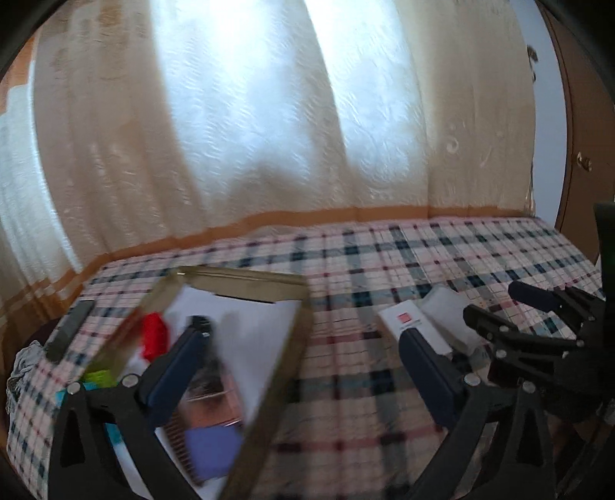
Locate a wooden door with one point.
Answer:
[580, 153]

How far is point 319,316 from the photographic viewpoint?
257 millimetres

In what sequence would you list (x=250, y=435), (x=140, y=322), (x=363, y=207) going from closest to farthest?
(x=250, y=435)
(x=140, y=322)
(x=363, y=207)

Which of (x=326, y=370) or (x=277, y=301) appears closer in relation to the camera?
(x=326, y=370)

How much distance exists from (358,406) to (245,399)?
97 mm

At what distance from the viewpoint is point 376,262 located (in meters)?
0.323

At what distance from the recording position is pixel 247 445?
109mm

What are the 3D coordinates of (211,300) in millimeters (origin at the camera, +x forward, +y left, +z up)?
(291, 118, -49)

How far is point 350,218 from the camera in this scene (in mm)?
420

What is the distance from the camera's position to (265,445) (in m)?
0.132

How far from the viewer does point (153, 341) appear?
0.657ft

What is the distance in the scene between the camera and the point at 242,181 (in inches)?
15.66

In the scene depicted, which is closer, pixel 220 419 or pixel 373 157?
pixel 220 419

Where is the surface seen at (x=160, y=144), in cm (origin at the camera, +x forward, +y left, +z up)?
(31.1, 24.0, 20.3)

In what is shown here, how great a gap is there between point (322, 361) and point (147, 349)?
0.589 feet

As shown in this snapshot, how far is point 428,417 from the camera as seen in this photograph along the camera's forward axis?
0.458ft

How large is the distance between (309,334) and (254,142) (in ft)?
1.058

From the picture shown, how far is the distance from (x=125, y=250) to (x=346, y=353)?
21.30 inches
